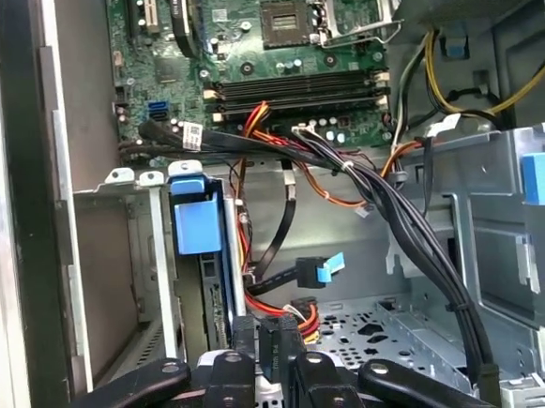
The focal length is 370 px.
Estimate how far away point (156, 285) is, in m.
0.34
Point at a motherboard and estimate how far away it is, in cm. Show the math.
Pixel: (214, 37)
Edge pixels: (112, 52), (384, 52)
Apparent size = 384 - 112 = 272 px
Physical size ≈ 24.3 cm
Distance from the camera = focal length · physical size / apparent size = 370 · 24.3 / 272 = 33.1 cm
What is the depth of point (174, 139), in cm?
26.7
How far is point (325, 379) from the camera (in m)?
0.10
